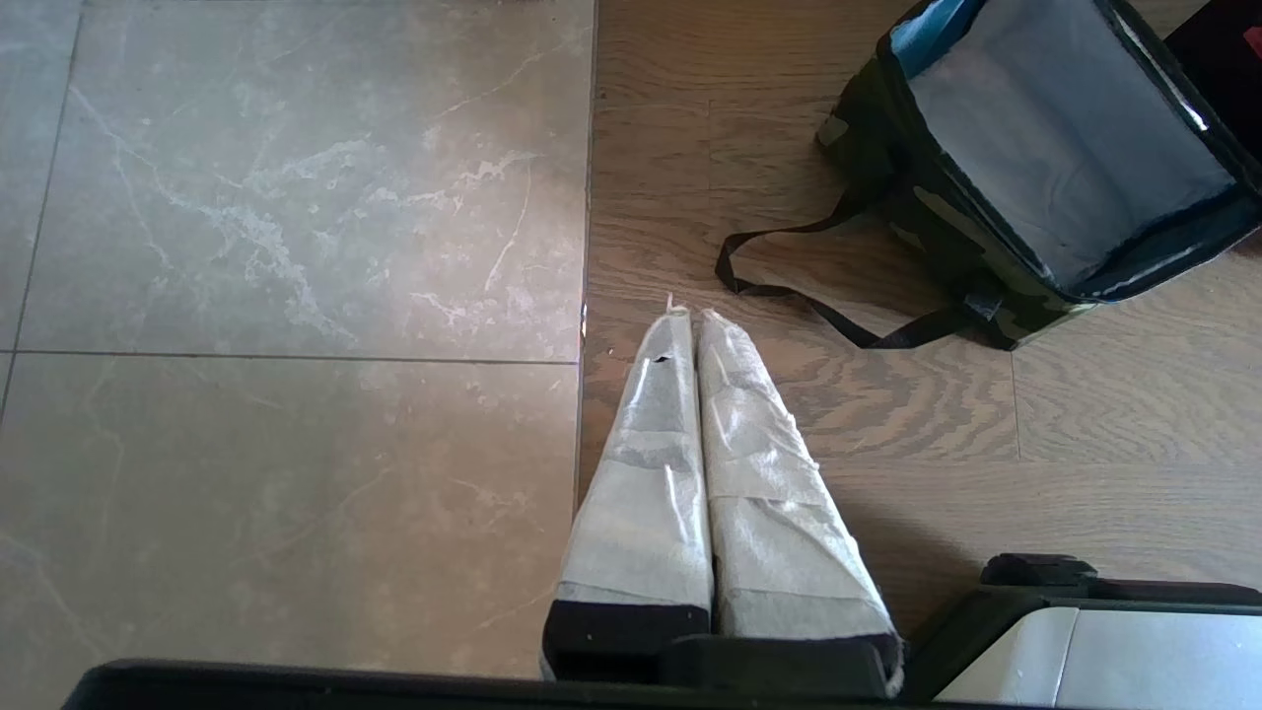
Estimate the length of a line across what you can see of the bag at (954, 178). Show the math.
Actual size: about 26.7 cm
Edge pixels: (865, 66), (1066, 319)
Size in the image = sqrt((1066 - 865)^2 + (319 - 66)^2) = 323 px
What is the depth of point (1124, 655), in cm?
40.7
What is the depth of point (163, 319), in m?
0.693
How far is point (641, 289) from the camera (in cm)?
67.7
